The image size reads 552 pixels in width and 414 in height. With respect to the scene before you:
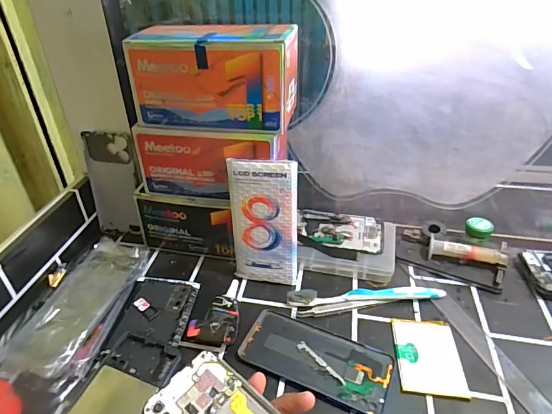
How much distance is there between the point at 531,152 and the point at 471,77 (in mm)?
123

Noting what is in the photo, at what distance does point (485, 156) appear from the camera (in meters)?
0.511

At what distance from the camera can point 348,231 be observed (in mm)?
553

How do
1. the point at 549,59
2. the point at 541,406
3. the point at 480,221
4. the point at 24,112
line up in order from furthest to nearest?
1. the point at 24,112
2. the point at 480,221
3. the point at 549,59
4. the point at 541,406

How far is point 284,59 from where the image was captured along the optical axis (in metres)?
0.395

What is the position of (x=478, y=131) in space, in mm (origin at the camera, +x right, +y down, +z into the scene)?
(241, -90, 494)

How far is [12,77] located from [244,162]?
61.2 centimetres

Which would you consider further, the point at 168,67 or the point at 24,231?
the point at 24,231

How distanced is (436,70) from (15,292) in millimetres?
560

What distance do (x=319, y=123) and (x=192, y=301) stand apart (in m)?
0.279

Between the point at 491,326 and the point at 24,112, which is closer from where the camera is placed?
the point at 491,326

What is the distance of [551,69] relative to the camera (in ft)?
1.462

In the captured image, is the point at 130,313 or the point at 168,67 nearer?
the point at 168,67

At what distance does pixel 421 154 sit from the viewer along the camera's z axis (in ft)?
1.711

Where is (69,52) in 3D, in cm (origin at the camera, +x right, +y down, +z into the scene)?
(-25.9, -19.4, 47.4)

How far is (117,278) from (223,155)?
20.4cm

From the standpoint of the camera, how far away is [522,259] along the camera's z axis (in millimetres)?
534

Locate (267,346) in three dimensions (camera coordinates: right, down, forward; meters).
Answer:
(-0.010, 0.154, 0.435)

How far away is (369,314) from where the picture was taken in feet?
1.551

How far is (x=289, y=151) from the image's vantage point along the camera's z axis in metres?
0.554

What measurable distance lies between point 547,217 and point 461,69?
28.3cm

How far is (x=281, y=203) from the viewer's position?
0.458 meters

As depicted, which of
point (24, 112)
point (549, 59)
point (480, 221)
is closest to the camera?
point (549, 59)
